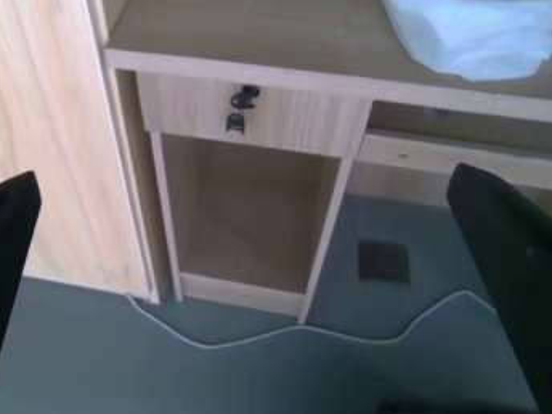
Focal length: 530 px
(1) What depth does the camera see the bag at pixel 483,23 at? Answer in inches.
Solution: 24.2 inches
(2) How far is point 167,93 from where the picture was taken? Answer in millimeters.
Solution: 694 millimeters
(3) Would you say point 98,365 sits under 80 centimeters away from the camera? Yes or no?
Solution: no
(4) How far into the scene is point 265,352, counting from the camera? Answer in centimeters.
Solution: 115.4 centimeters
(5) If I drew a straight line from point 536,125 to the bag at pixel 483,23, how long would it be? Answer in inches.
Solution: 7.6 inches
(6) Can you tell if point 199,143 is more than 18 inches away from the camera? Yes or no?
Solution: yes
